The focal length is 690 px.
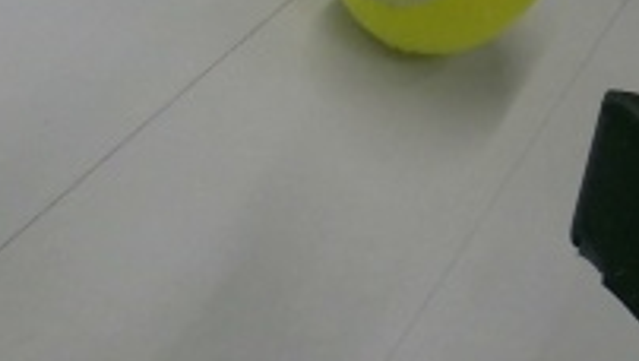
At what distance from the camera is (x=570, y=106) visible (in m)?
0.231

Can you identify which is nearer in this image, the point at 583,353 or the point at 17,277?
the point at 17,277

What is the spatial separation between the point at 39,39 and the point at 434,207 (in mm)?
128

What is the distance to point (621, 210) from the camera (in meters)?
0.092

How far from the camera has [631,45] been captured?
10.08 inches

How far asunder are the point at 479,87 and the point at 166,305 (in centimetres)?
12.5

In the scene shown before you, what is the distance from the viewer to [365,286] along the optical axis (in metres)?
0.176

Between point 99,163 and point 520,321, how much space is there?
0.117 metres

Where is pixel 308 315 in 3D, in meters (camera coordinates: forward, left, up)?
(0.169, 0.003, -0.033)

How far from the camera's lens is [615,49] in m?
0.254

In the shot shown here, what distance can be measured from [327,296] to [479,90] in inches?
3.67

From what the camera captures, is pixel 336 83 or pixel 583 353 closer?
pixel 583 353

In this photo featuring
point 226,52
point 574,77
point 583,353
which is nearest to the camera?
point 583,353

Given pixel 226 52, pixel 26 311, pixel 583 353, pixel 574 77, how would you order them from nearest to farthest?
pixel 26 311 → pixel 583 353 → pixel 226 52 → pixel 574 77

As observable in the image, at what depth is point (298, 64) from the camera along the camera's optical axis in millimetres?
217

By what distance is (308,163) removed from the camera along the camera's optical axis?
7.71 inches

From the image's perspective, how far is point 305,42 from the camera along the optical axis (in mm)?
223

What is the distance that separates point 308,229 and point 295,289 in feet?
0.060

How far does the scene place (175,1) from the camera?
0.222 meters

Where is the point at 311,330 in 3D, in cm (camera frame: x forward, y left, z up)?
(16.6, 0.2, -3.6)

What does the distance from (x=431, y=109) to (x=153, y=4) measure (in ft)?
0.313

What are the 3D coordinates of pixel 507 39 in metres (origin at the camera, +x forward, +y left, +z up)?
(0.245, -0.063, 0.048)

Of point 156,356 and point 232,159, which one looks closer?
point 156,356
